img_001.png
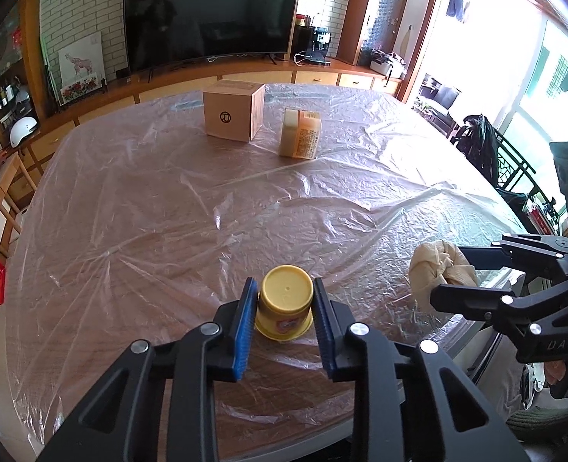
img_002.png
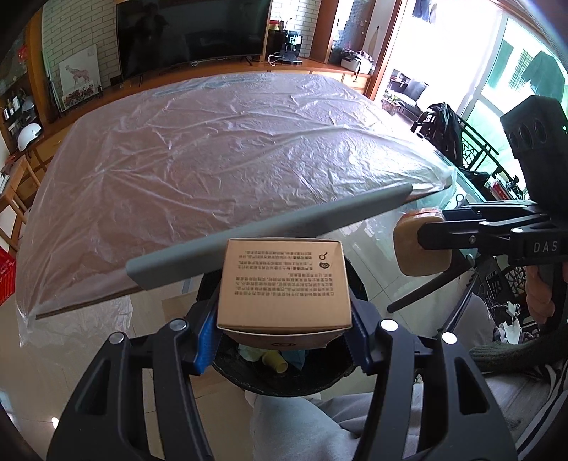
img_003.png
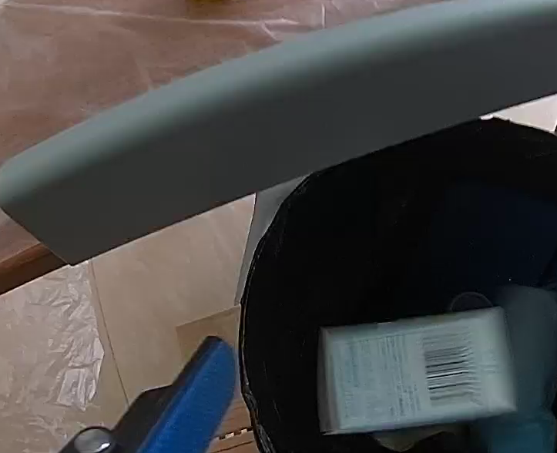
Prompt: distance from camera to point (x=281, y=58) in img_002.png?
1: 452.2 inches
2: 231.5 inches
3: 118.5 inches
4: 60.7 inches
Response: 4

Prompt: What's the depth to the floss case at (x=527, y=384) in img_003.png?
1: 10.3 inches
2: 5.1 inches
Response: 1

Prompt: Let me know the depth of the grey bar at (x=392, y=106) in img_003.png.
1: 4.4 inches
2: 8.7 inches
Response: 1

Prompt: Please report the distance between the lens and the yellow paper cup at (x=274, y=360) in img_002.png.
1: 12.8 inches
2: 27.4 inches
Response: 1

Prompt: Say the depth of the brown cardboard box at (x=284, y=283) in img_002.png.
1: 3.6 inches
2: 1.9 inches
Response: 1

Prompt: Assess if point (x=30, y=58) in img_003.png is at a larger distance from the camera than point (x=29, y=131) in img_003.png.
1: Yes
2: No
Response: 1

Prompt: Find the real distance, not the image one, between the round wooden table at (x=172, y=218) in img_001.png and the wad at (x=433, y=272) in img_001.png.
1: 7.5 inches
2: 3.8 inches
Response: 1

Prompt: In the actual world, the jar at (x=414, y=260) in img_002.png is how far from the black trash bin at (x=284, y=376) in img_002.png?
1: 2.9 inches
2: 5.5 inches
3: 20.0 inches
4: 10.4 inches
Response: 4

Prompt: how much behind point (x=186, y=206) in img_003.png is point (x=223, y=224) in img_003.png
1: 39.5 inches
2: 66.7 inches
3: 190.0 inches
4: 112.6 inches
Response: 1

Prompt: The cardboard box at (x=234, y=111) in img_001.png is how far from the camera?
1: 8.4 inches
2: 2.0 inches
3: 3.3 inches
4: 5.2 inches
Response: 1

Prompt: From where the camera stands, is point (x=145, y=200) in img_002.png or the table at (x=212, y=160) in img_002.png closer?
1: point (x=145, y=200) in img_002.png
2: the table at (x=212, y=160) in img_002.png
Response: 1

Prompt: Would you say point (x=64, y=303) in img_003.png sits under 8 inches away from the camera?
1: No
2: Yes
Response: 1

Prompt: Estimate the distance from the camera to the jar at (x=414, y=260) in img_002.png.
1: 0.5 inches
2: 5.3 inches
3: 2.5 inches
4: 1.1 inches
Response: 2

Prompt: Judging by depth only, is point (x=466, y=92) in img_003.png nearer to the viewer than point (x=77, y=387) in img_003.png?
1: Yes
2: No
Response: 1

